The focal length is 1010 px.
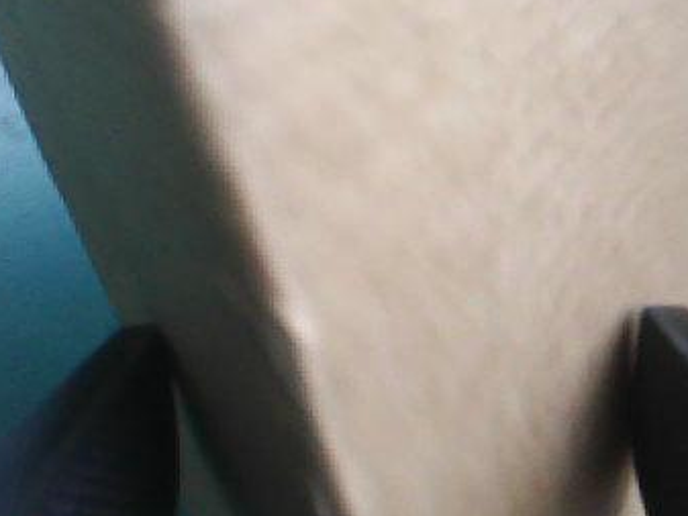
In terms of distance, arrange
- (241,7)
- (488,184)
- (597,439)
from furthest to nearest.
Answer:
(597,439)
(488,184)
(241,7)

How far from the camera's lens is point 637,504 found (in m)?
0.134

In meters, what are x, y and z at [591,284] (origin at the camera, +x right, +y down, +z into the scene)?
(0.028, 0.003, 0.116)

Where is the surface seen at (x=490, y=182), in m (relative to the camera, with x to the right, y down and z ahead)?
(0.015, -0.007, 0.100)

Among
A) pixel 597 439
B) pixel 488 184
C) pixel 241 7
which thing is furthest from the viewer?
pixel 597 439

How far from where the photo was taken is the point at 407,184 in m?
0.092

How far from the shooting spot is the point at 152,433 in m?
0.111

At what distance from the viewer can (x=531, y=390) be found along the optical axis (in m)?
0.112

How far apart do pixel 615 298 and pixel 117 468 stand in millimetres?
59

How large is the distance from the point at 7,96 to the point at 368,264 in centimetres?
23.2

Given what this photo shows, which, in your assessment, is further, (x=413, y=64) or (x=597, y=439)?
(x=597, y=439)

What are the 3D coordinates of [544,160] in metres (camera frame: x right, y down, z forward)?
(0.021, -0.010, 0.105)

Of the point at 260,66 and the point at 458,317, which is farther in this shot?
the point at 458,317

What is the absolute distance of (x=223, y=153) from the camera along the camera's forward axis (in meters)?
0.079

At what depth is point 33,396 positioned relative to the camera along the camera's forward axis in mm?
284

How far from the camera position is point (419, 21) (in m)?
0.088

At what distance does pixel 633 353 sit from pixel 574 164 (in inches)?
1.16

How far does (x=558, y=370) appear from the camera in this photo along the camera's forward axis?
115 millimetres

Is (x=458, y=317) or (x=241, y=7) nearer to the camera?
(x=241, y=7)

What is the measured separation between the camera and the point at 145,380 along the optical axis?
109mm

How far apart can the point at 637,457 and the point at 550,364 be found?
1.8cm

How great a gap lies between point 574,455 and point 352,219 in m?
0.049
